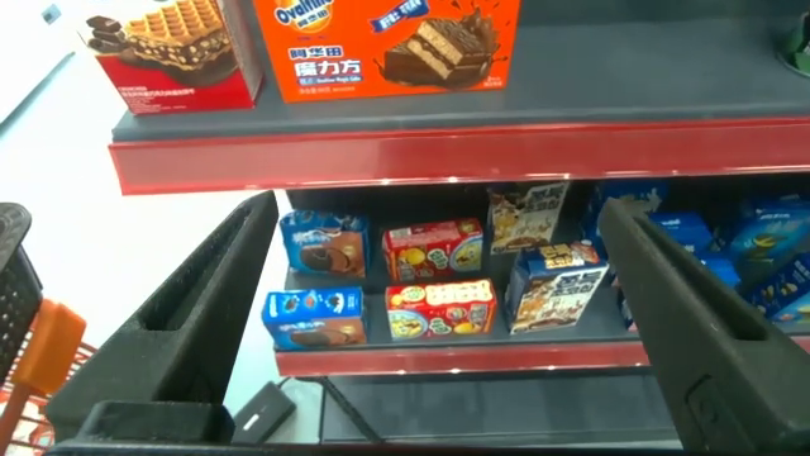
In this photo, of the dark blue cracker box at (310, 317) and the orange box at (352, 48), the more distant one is the dark blue cracker box.
